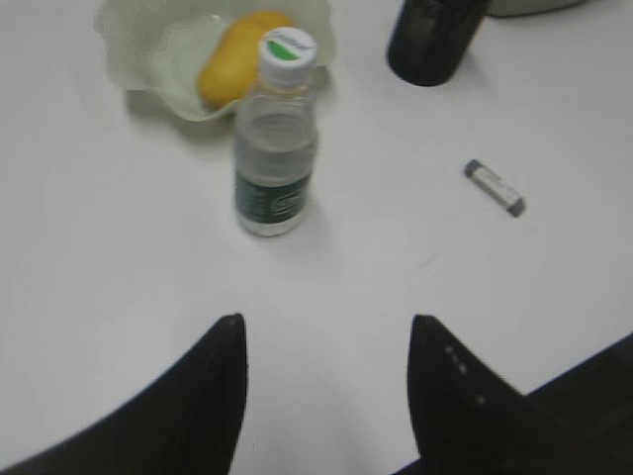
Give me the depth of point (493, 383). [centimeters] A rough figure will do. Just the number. 9
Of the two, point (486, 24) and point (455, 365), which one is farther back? point (486, 24)
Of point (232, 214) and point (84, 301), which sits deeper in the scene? point (232, 214)
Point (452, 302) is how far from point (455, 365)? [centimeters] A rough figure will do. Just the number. 30
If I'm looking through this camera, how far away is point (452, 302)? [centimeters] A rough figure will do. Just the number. 38
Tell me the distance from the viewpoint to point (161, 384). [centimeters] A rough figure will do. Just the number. 9
